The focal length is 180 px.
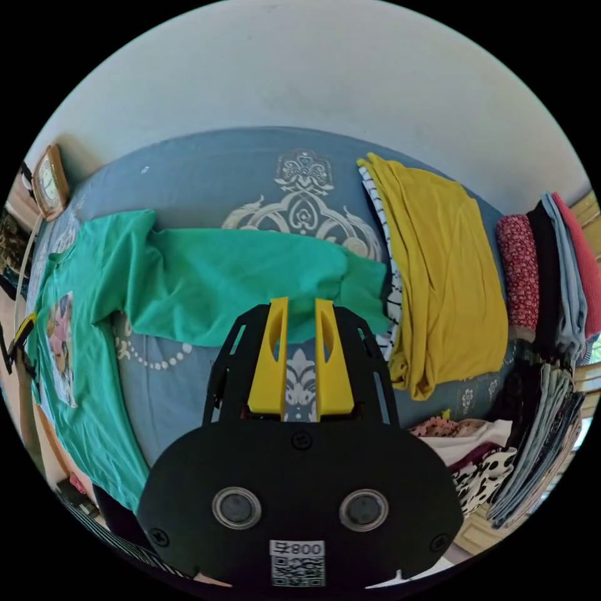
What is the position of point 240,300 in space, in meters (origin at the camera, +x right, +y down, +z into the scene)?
(-0.072, -0.007, 0.197)

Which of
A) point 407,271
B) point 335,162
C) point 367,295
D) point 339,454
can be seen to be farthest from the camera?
point 335,162

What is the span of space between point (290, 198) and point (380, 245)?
0.15 meters

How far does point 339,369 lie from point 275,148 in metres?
0.38

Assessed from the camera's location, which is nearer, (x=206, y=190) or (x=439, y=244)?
(x=439, y=244)

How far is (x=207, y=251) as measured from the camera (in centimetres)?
20.1

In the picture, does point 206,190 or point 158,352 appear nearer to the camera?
point 158,352

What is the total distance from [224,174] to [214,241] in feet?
0.47

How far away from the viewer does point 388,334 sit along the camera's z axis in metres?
0.20

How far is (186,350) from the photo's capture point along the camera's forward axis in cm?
18.7

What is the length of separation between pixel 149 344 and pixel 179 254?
0.13m

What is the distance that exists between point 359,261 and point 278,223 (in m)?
0.12

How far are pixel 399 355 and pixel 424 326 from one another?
4.1cm

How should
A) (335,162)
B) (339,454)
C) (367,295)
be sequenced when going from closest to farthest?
(339,454) → (367,295) → (335,162)

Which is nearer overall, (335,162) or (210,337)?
(210,337)

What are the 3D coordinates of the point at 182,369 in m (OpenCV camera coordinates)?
(-0.152, 0.079, 0.182)

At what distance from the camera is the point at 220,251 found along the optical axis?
0.20 metres

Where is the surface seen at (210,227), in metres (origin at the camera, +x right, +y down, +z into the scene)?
(-0.131, -0.112, 0.216)

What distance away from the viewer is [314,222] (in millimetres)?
232

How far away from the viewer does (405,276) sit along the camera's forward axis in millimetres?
170

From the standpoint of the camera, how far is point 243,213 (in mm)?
224

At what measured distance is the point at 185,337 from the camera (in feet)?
0.59

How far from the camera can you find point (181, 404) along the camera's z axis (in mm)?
173
